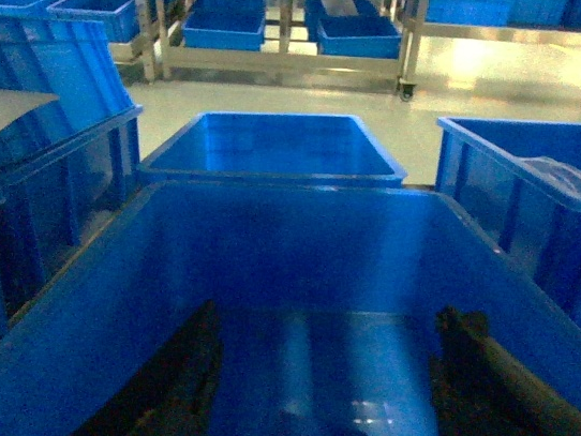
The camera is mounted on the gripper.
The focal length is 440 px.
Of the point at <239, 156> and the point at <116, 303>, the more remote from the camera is the point at <239, 156>.
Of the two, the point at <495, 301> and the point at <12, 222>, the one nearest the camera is the point at <495, 301>.
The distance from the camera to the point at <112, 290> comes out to 32.9 cm.
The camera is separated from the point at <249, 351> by 44.5 cm.
